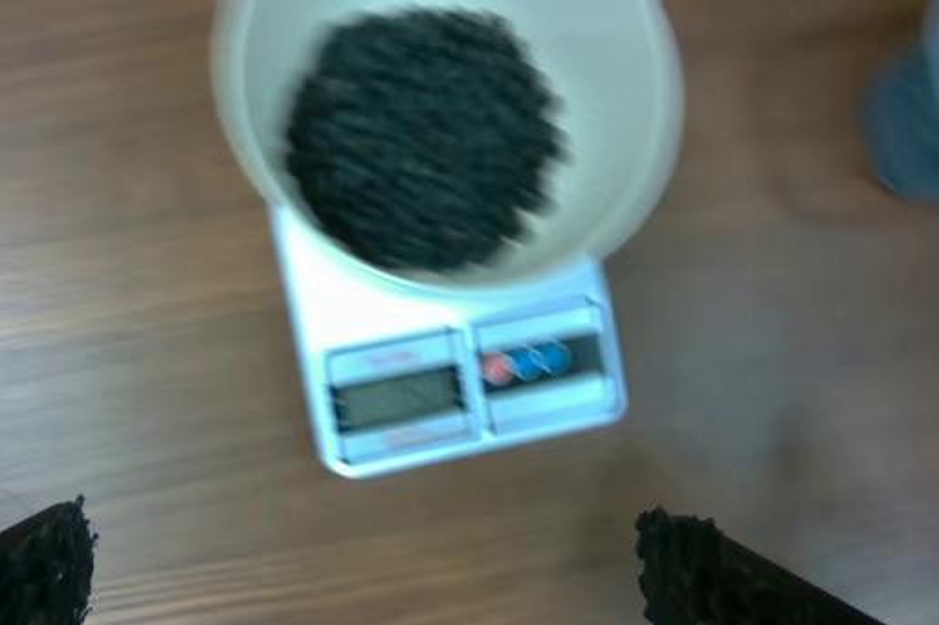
Please say distance from gripper finger tip until the display at pixel x=409, y=396. Measure in cm.
19.1 centimetres
What lateral and vertical jog brings the TCP onto the line toward the white bowl at pixel x=602, y=44, in cm?
9.4 centimetres to the right and 7.1 centimetres up
How much reach is still needed along the approach axis to get level with the white bowl at pixel x=602, y=44, in cm?
21.0 centimetres
Within 3.9 centimetres, is the end effector aimed at the scale at pixel x=463, y=365?
no
